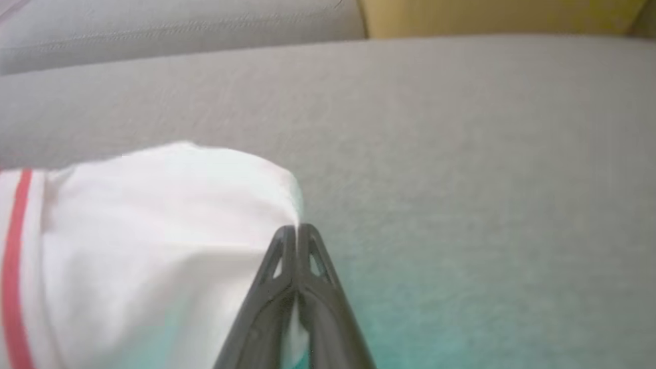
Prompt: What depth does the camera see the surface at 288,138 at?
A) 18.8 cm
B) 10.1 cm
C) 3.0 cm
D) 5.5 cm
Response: A

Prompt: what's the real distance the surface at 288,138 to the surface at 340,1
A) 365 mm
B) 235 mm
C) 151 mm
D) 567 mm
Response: A

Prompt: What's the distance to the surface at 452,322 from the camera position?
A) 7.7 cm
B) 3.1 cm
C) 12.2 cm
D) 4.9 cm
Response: C

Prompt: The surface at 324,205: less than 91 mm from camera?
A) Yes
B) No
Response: B

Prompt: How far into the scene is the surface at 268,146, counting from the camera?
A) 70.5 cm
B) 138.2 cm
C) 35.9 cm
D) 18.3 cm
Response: D

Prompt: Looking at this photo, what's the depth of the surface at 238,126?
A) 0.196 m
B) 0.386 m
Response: A

